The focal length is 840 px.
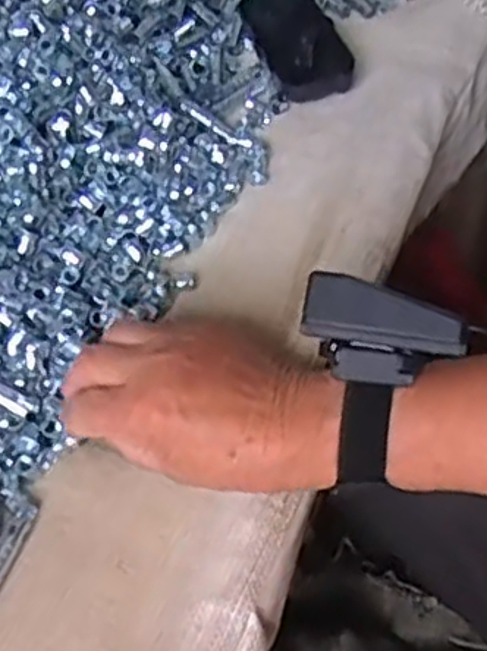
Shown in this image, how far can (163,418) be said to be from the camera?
369 mm

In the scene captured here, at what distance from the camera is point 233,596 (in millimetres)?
382

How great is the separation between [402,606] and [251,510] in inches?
11.66

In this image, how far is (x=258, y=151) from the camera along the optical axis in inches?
20.55

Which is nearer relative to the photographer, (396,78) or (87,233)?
(87,233)

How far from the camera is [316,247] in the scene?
1.558 feet

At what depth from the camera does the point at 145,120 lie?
0.518 metres

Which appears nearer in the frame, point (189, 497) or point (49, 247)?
point (189, 497)

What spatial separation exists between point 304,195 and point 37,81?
0.171m

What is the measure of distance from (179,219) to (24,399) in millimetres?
141

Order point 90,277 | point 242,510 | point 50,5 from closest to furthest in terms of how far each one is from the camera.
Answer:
point 242,510 → point 90,277 → point 50,5

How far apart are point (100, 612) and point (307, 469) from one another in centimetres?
11.4

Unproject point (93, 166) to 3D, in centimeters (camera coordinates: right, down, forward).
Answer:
(-8.9, -9.5, 49.7)

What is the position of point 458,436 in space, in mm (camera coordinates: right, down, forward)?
(91, 47, 356)

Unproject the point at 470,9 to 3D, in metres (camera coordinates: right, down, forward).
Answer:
(0.157, -0.219, 0.565)

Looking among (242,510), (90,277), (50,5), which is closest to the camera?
(242,510)

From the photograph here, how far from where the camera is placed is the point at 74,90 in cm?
50.1

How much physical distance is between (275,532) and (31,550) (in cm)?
11.7

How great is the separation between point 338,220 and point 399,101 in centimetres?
10.7

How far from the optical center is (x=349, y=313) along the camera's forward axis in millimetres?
357

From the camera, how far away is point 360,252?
0.468 m

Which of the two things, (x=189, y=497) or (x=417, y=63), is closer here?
(x=189, y=497)

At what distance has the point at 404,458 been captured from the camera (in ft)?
1.196
